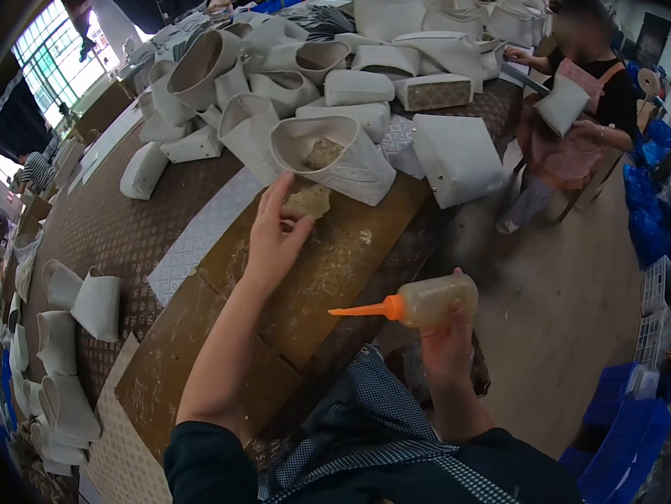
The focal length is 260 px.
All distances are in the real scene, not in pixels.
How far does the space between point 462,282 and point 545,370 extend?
3.565 ft

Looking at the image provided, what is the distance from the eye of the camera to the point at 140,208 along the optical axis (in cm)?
61.2

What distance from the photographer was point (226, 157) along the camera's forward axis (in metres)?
0.61

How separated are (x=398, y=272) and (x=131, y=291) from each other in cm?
61.3

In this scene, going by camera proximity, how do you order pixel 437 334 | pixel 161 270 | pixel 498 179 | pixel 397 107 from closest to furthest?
pixel 437 334 < pixel 498 179 < pixel 161 270 < pixel 397 107

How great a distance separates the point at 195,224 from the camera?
1.746 feet

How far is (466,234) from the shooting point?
1.16 m

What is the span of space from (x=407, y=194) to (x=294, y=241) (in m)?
0.25

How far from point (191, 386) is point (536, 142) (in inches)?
48.89

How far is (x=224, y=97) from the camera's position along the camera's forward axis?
0.47 m

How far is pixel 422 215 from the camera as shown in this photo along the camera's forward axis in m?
0.45

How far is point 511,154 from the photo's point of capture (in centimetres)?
121.8

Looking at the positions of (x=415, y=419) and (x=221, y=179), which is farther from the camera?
(x=221, y=179)

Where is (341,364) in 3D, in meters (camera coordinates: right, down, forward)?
(0.007, 0.187, 0.410)

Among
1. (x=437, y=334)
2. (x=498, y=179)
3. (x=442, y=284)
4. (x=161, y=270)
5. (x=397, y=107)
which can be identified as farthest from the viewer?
(x=397, y=107)

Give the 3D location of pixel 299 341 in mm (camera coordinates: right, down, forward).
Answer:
(-58, 140, 393)

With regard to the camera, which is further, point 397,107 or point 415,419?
point 397,107

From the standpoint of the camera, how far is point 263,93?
526 millimetres

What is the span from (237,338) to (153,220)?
1.624ft

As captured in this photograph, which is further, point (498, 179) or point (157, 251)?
point (157, 251)

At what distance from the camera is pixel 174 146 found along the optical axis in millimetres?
573

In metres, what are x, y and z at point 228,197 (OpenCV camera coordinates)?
(-0.240, -0.120, 0.543)

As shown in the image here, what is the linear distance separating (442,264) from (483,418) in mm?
930
